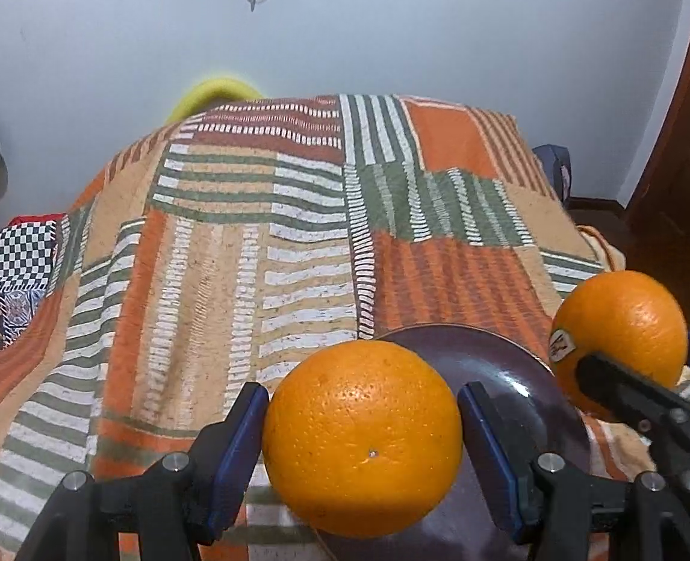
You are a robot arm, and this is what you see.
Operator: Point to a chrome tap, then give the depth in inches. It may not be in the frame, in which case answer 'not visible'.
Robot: not visible
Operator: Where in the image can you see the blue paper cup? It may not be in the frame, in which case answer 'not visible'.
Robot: not visible
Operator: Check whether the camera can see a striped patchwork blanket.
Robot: Yes.
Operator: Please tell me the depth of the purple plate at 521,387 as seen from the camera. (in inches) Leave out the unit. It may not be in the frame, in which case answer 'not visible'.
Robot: 9.3
